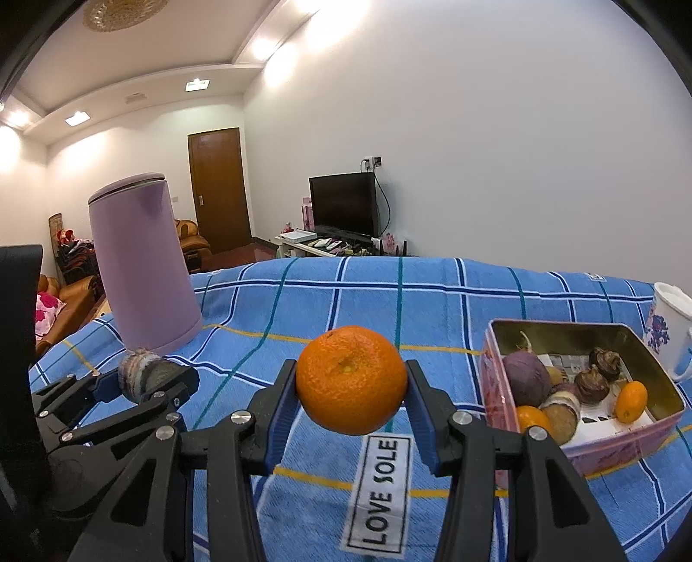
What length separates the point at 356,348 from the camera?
10.1 centimetres

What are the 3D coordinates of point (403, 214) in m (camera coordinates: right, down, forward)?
(0.356, -0.544, 1.653)

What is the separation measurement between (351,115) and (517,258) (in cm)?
155.9

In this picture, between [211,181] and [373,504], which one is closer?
[373,504]

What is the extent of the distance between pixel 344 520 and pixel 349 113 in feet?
7.280

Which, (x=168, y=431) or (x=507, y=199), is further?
(x=507, y=199)

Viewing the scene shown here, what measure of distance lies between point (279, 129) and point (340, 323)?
3180 millimetres

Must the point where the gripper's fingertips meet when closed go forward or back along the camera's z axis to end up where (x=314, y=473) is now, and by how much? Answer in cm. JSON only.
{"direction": "forward", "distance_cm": 2.3}

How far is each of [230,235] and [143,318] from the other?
4.306m

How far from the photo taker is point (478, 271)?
31.1 centimetres

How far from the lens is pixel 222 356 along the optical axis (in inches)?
10.73

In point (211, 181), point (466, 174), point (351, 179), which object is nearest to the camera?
point (466, 174)

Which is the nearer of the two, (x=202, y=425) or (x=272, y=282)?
(x=202, y=425)

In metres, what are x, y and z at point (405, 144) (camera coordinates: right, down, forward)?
(0.349, -0.960, 1.435)

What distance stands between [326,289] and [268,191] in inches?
136.91

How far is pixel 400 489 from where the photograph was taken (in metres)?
0.136

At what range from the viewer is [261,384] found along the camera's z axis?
0.770 feet

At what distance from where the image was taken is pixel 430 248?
156.5 centimetres

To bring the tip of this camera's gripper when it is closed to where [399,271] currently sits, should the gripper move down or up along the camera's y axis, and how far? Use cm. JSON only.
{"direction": "up", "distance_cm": 7.0}

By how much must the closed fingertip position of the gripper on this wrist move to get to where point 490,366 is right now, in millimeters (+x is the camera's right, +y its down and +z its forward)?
(117, 21, 66)

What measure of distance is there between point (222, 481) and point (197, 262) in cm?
337.4

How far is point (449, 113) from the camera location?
1122 mm

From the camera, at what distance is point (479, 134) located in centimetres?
104.7

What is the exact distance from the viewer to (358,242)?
1.797 metres

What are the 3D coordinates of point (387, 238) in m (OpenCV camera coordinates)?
(0.245, -0.379, 1.665)

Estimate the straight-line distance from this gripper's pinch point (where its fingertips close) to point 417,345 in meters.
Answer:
0.164

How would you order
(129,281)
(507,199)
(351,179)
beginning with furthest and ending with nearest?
(351,179) → (507,199) → (129,281)
